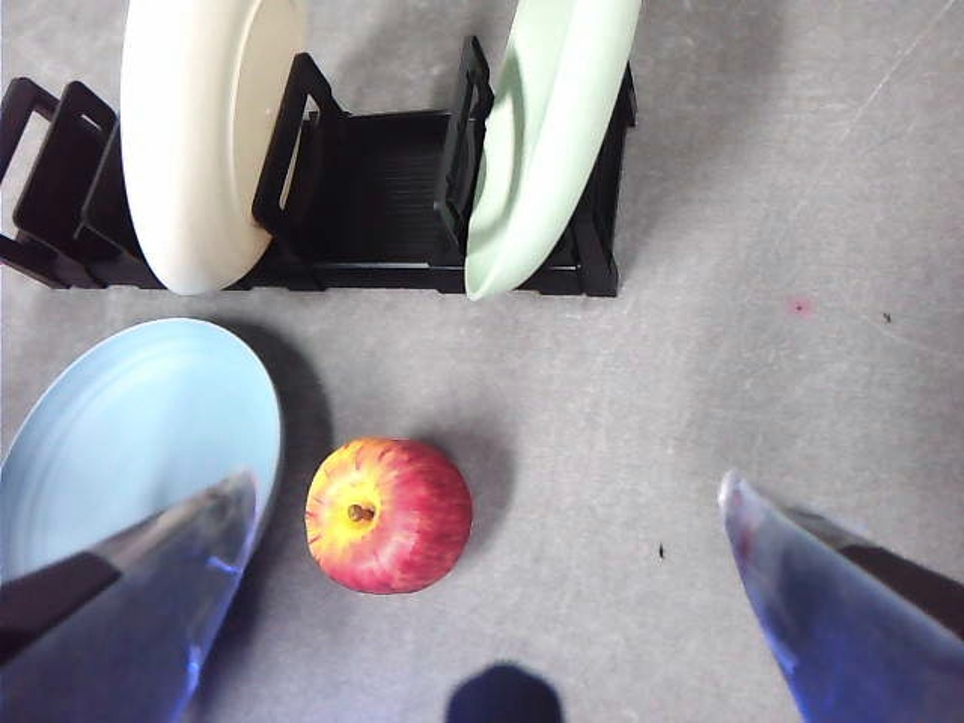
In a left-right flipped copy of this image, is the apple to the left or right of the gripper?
right
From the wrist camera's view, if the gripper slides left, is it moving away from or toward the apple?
toward
